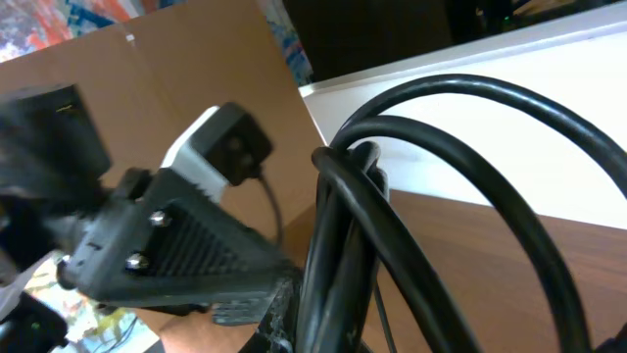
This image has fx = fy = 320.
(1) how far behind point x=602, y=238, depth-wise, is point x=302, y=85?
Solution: 55.7 cm.
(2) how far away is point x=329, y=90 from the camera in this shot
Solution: 101.4 cm.
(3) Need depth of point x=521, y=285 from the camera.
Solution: 57.6 cm.
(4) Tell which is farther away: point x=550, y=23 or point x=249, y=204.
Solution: Point x=249, y=204.
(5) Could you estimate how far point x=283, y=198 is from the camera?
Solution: 110.7 cm.
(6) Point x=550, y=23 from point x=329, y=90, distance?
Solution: 59.0 cm.
